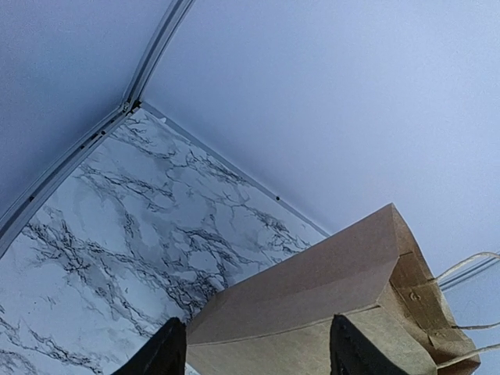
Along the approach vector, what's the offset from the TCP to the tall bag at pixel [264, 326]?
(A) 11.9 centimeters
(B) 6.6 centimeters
B
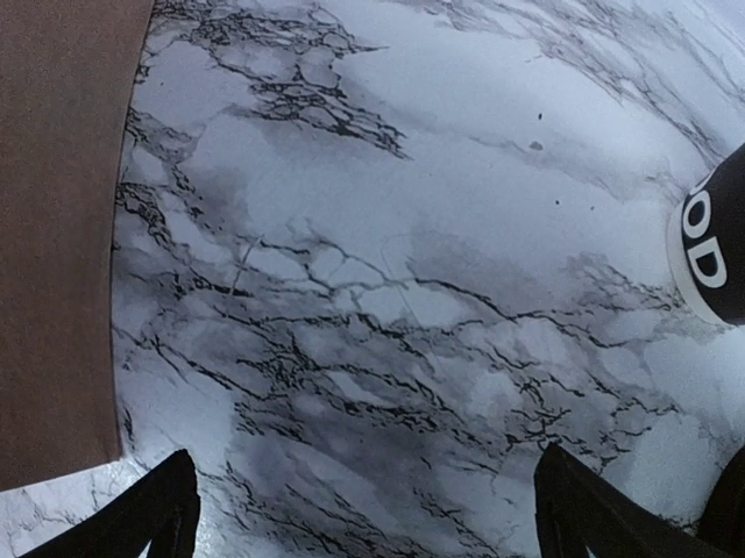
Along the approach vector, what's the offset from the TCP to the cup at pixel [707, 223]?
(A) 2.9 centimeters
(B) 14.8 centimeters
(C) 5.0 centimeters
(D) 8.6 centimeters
C
